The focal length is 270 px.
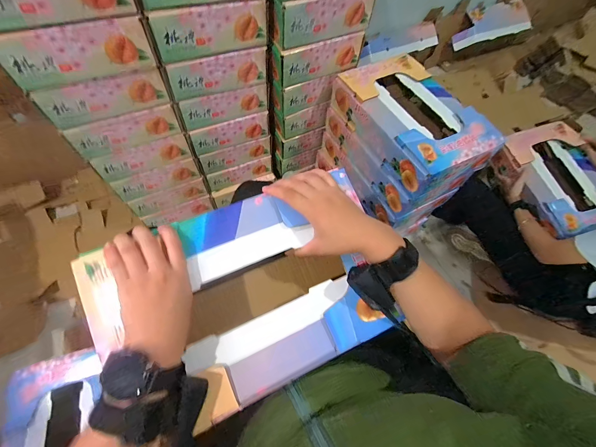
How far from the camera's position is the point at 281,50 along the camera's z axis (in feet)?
2.142

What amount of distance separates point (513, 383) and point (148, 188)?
36.67 inches

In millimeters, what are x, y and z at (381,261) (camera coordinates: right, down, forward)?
(110, 50, 360)

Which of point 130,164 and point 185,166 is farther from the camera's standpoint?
point 185,166

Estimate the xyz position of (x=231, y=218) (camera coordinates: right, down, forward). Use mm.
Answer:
(-94, -8, 390)

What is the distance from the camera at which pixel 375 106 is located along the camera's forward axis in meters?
0.711

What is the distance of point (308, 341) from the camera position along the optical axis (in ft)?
1.275

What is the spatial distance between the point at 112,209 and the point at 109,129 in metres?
0.524

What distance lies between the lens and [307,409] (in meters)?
0.331

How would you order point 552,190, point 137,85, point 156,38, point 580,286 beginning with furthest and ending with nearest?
1. point 552,190
2. point 580,286
3. point 137,85
4. point 156,38

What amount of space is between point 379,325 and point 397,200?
438 mm

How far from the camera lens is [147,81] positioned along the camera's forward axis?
1.960 feet

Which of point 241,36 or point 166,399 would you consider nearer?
point 166,399

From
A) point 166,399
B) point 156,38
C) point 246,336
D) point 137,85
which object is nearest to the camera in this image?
point 166,399

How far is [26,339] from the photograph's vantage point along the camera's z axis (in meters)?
0.901

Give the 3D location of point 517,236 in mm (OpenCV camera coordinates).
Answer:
(702, 41, 872)

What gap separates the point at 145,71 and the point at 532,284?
1.247 meters

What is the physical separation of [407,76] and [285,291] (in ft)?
2.343

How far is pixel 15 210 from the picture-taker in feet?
3.369

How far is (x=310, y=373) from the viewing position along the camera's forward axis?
1.251 ft

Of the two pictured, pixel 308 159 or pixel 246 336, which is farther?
pixel 308 159

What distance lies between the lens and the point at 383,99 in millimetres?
726

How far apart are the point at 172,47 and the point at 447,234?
3.504ft
